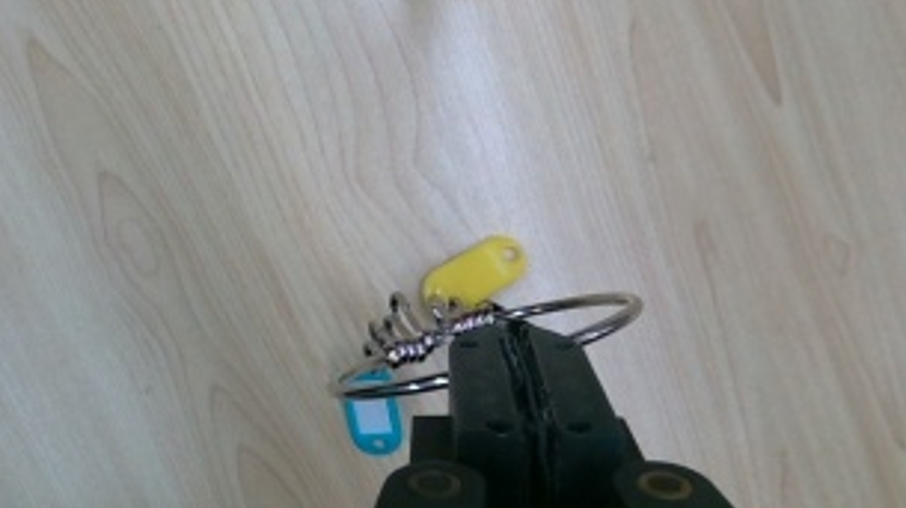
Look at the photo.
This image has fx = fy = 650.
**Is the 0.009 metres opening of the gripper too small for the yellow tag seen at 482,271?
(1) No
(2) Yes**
2

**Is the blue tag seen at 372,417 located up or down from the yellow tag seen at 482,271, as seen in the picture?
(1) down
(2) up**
1

